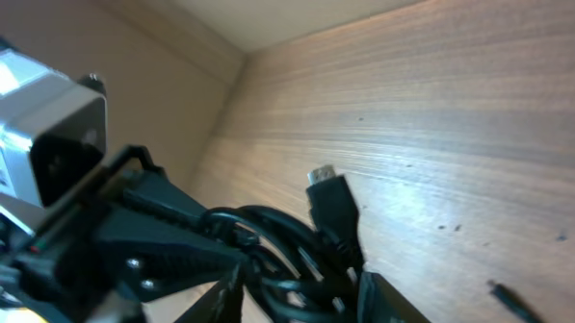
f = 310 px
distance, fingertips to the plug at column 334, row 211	4.3 centimeters
